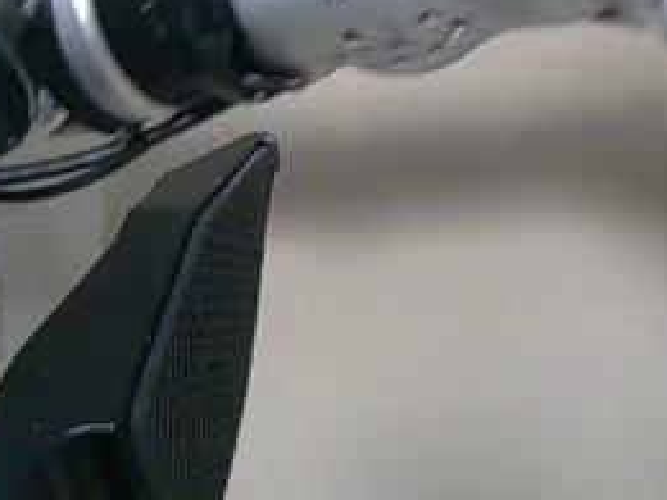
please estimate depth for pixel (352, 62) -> 0.275 m
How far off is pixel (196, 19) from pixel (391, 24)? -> 0.054 m
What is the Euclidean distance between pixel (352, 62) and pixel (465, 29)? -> 0.036 m
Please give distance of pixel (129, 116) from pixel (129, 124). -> 0.006 m
